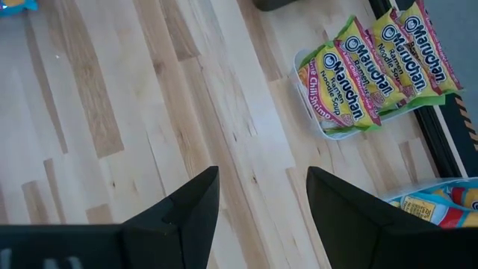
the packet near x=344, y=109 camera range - 13 in
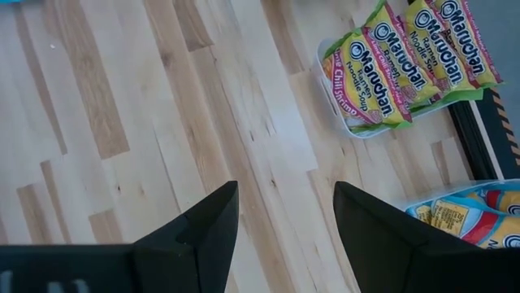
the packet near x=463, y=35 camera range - 12 in
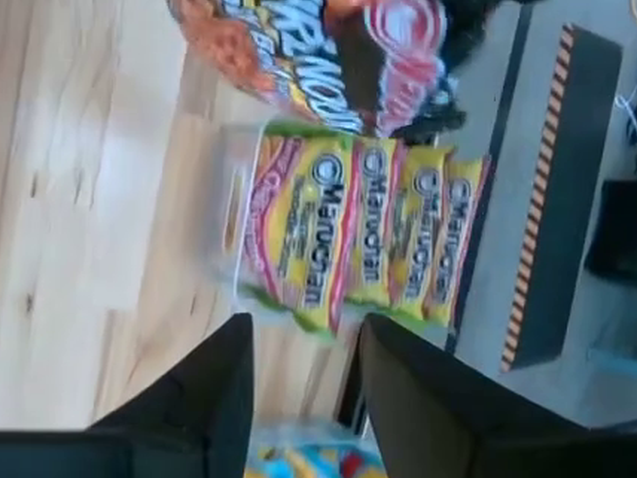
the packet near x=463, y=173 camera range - 14 in
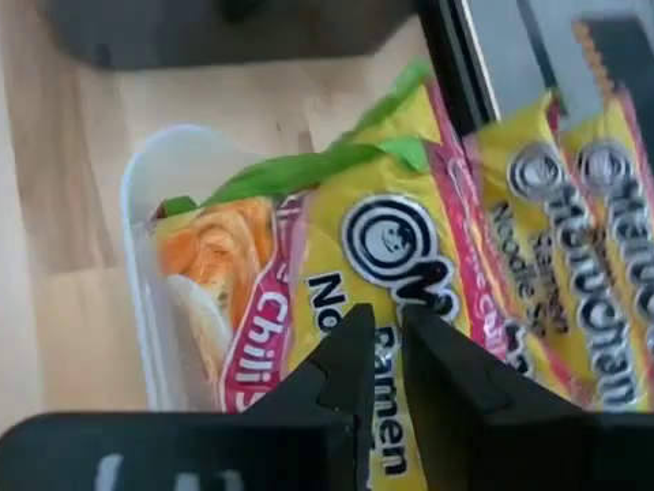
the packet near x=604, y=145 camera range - 7 in
